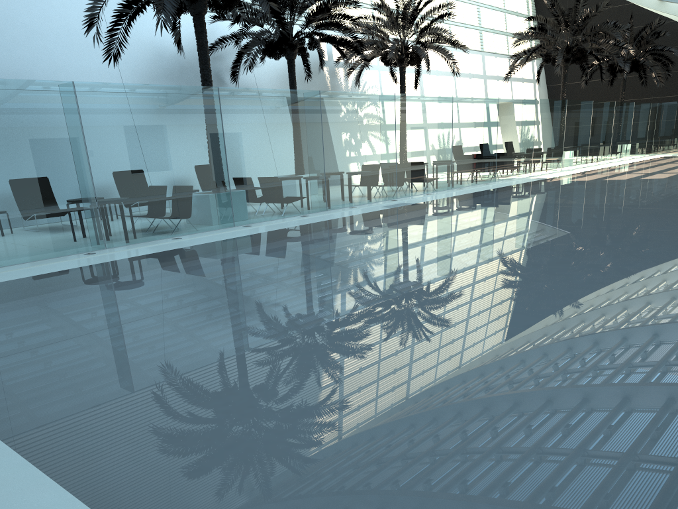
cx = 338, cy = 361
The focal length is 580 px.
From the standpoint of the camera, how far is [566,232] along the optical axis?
928cm

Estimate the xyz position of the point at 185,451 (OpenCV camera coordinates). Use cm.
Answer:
(-84, 49, 314)

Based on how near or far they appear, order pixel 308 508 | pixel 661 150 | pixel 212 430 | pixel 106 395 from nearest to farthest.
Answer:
pixel 308 508
pixel 212 430
pixel 106 395
pixel 661 150

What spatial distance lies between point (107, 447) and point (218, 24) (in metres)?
19.4

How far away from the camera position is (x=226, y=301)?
626cm

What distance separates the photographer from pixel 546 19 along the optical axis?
23.8 m

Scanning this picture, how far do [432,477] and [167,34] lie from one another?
18836 mm

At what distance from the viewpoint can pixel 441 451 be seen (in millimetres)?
2984

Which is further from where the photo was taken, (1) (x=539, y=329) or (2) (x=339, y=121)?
(2) (x=339, y=121)

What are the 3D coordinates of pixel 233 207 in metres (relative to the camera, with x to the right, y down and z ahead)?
(-2.17, -3.17, 11.89)

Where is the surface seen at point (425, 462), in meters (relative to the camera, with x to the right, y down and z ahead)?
(0.43, 0.50, 2.90)

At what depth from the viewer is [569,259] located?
7.30m

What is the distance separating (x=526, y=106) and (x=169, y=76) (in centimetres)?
1209

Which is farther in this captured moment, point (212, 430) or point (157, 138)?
point (157, 138)

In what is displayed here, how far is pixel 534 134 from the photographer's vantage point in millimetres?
21266

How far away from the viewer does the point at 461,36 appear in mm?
29204

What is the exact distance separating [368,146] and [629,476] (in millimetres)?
13359

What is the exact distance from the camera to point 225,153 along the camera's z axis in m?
11.5

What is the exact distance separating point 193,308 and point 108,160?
528 cm

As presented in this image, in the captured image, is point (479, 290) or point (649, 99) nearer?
point (479, 290)

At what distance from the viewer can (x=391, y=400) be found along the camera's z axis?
361cm

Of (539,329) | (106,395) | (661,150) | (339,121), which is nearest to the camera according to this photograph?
(106,395)

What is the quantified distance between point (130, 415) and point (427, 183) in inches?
584
